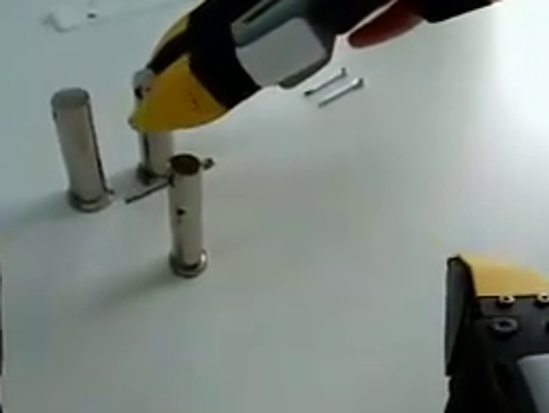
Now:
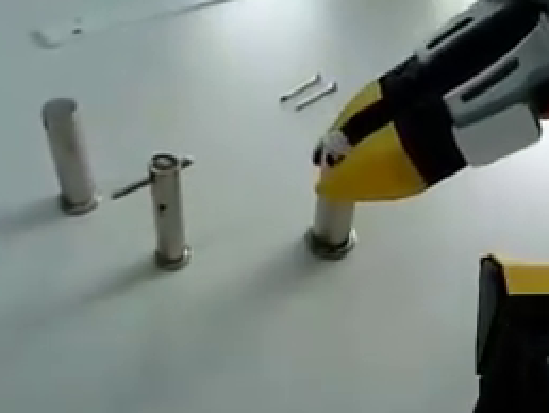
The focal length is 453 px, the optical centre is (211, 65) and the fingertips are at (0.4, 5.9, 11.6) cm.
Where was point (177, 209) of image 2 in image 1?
[197, 214]
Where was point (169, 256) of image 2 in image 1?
[185, 261]
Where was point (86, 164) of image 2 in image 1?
[97, 159]
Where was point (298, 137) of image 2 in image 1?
[321, 134]
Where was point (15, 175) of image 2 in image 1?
[24, 169]
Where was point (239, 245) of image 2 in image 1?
[257, 249]
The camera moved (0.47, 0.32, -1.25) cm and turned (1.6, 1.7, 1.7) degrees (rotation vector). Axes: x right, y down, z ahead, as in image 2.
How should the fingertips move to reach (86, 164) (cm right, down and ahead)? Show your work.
In image 1: (97, 159)
Lens distortion: too large to triangulate
Estimated depth ≈ 23.5 cm
Right of the camera ≈ -6.8 cm
Down from the camera ≈ 5.4 cm
From the fingertips = (right, down, depth) − fingertips = (-6.8, 5.4, 23.5) − (0.4, 5.9, 11.6) = (-7.2, -0.5, 11.9) cm
Between the fingers? no
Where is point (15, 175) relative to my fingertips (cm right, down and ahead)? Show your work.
In image 1: (24, 169)
Lens distortion: too large to triangulate
Estimated depth ≈ 26.7 cm
Right of the camera ≈ -12.7 cm
Down from the camera ≈ 7.2 cm
From the fingertips = (right, down, depth) − fingertips = (-12.7, 7.2, 26.7) − (0.4, 5.9, 11.6) = (-13.1, 1.3, 15.1) cm
Between the fingers? no
